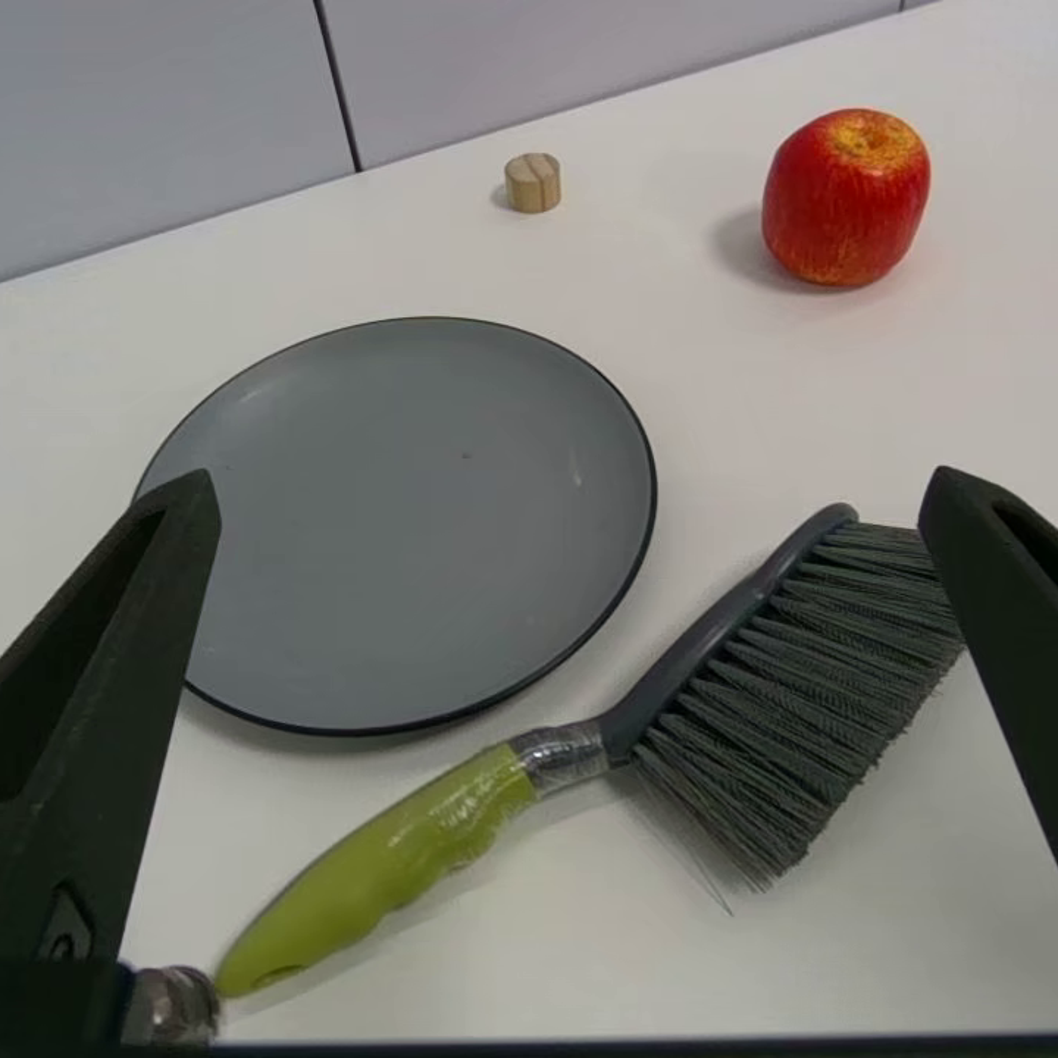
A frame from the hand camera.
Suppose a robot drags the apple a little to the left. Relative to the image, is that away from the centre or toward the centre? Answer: Toward the centre
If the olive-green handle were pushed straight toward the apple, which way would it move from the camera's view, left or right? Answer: Right
